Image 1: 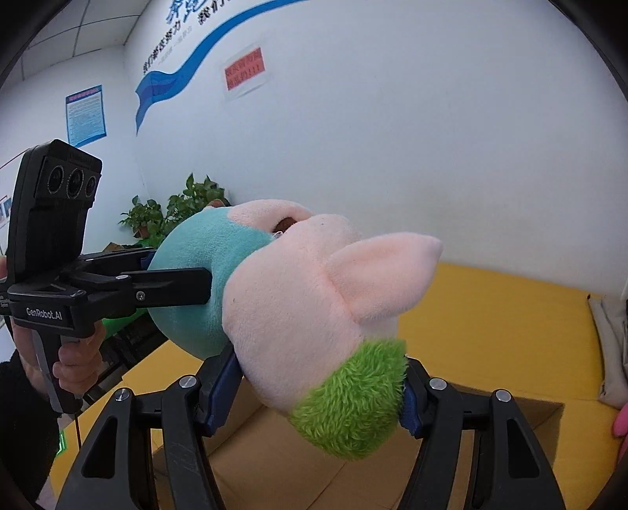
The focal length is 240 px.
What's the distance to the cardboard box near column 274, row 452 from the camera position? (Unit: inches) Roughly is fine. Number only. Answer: 10
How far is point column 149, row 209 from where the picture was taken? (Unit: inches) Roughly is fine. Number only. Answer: 62
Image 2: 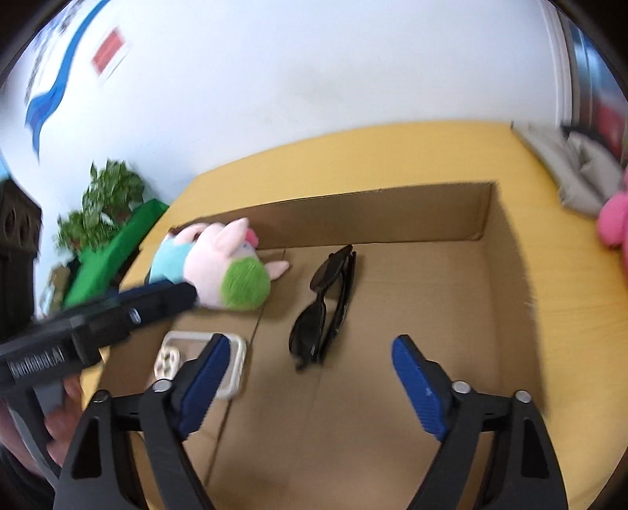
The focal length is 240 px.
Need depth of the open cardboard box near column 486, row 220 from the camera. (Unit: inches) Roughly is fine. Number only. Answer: 8
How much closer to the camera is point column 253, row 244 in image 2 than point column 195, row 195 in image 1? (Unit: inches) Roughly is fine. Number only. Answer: 29
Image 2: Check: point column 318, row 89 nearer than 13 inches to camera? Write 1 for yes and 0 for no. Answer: 0
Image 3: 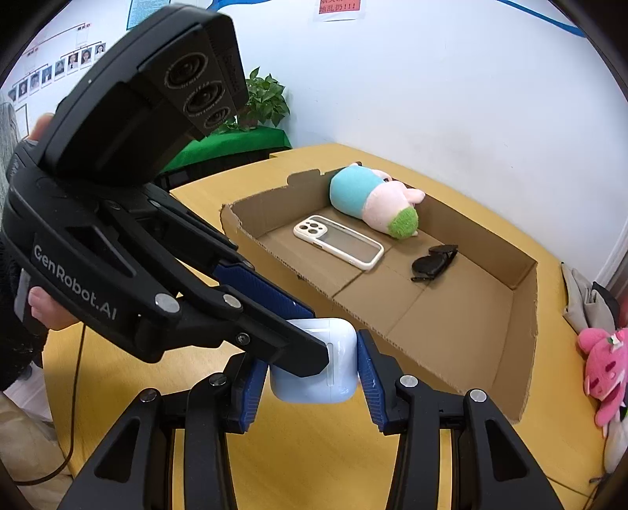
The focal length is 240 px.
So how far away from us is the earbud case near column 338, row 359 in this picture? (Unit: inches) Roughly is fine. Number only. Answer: 4
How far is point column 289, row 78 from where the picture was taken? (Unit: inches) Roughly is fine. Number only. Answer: 37
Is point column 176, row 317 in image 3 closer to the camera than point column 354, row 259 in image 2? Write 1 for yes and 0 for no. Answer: 1
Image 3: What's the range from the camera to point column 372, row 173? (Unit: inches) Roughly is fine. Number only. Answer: 16
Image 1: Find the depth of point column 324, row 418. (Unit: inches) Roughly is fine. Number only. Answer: 3
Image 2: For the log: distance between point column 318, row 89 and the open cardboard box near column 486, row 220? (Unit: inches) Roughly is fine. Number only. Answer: 21
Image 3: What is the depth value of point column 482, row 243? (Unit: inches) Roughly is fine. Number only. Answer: 15
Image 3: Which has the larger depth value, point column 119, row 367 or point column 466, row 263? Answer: point column 466, row 263
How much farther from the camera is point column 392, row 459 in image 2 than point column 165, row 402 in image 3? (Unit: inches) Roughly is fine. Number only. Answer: 3
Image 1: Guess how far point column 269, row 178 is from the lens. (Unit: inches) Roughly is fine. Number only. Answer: 34
